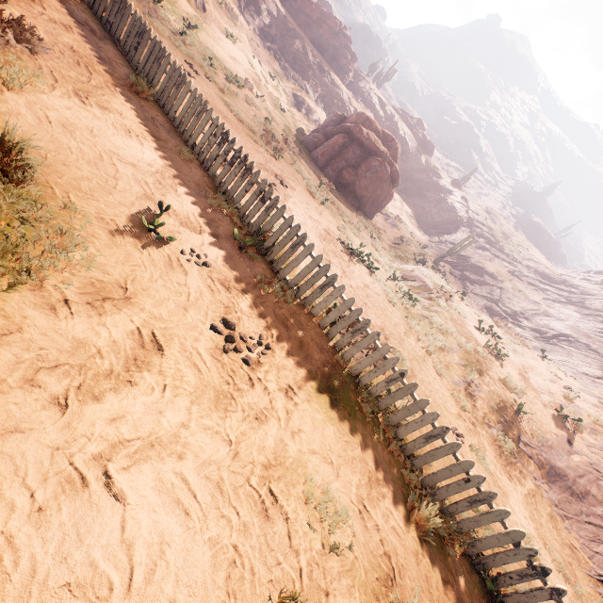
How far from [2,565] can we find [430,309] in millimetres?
13117

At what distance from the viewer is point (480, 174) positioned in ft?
231

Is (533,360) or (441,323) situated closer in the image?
(441,323)

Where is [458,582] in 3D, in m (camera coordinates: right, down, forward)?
(2.06, 3.69, 3.96)

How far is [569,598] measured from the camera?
6.24 m

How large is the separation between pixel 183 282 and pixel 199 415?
1.86 meters

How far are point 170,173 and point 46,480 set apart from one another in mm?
5196

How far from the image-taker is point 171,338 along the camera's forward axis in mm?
3373

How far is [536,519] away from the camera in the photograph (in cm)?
763

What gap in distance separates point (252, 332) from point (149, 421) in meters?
2.05

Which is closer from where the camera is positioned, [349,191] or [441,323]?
[441,323]

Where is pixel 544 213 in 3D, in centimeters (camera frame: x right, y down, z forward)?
(5955, -2162, 7400)

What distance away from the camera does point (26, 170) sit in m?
3.25

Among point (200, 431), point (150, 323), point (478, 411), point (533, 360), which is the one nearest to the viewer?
point (200, 431)

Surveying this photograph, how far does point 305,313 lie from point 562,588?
5111mm

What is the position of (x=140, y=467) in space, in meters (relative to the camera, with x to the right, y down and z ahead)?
(-1.23, 1.27, 2.30)

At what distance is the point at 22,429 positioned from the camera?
205 centimetres

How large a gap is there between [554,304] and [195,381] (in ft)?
154

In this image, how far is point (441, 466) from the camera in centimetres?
568

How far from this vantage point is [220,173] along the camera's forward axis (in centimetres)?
669

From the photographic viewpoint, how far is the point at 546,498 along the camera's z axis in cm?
854

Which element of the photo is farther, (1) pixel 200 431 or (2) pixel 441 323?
(2) pixel 441 323

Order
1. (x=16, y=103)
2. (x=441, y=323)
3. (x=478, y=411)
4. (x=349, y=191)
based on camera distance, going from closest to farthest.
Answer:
(x=16, y=103), (x=478, y=411), (x=441, y=323), (x=349, y=191)
